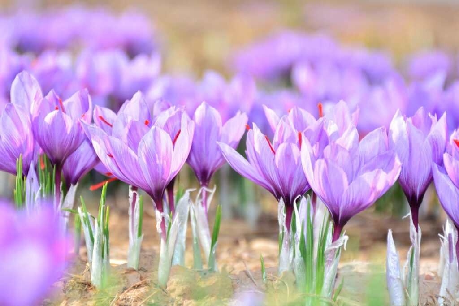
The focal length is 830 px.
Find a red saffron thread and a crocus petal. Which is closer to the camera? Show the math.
Red saffron thread: at (101, 184), depth ≈ 46.5 cm
Crocus petal: at (155, 160), depth ≈ 41.1 cm
Compare the depths: 41.1 < 46.5
Closer: crocus petal
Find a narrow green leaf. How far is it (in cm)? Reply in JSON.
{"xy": [140, 216], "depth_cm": 43.1}
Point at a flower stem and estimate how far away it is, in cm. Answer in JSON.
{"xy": [58, 186], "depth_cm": 44.3}
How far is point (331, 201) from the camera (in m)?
0.40
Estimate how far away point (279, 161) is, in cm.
40.7
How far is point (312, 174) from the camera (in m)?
0.40
